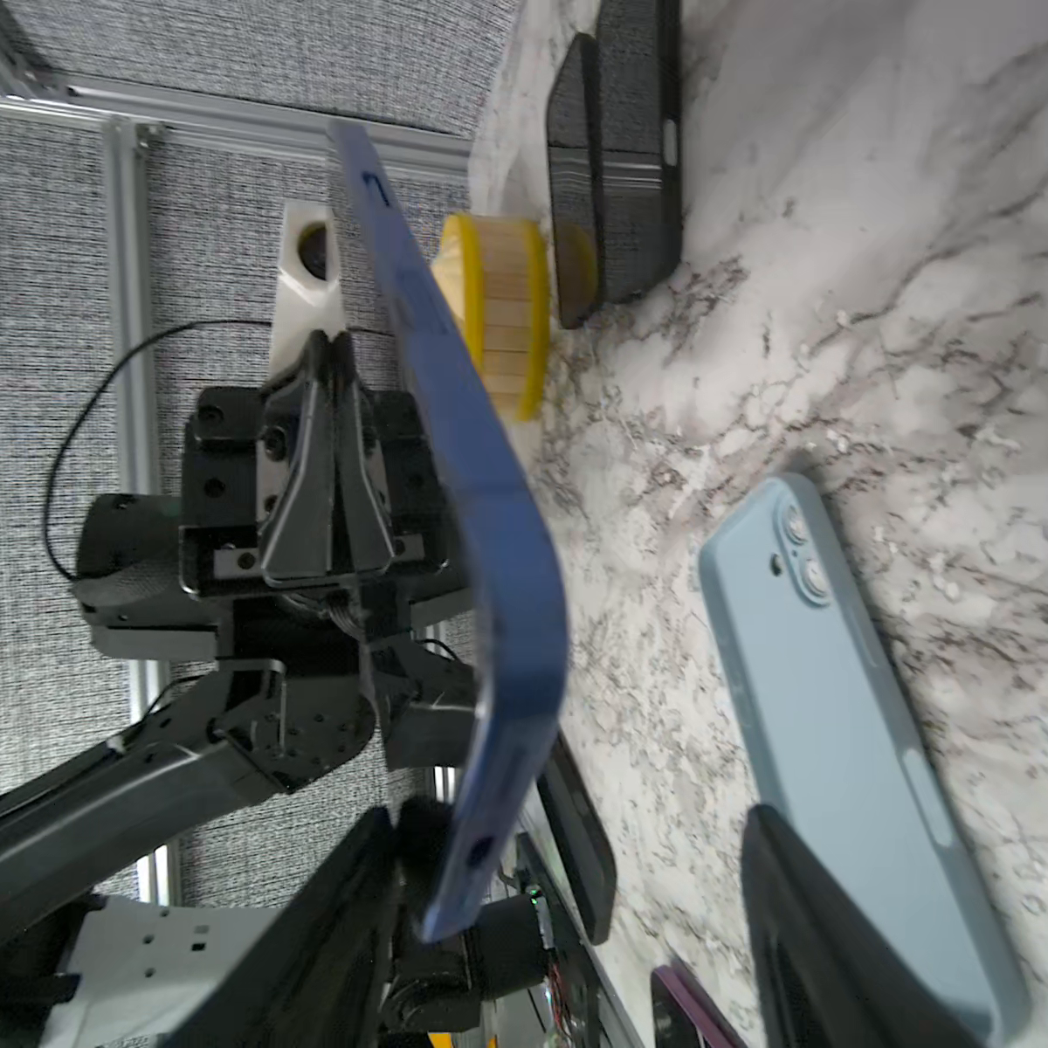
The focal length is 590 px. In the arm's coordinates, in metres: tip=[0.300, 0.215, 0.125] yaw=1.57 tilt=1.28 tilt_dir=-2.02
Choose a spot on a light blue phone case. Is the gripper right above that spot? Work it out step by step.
Light blue phone case: at (844, 773)
Spot straight below the gripper: (1043, 735)
Error right in the image ≈ -0.058 m
Error up in the image ≈ -0.035 m
Image right, in the arm's axes = (cos(yaw), sin(yaw)) = (cos(1.57), sin(1.57)) = (0.001, 1.000)
Image up, in the arm's axes = (-sin(yaw), cos(yaw)) = (-1.000, 0.001)
Move = error right × image right + error up × image up = -0.058 × (0.001, 1.000) + (-0.035) × (-1.000, 0.001) = (0.035, -0.058) m
Target = tip + move = (0.300, 0.215) + (0.035, -0.058) = (0.335, 0.157) m
Distance to move = √(0.035² + (-0.058)²) = 0.068 m
Lined up (within 0.02 m)? 0.068 ≥ 0.02, so no
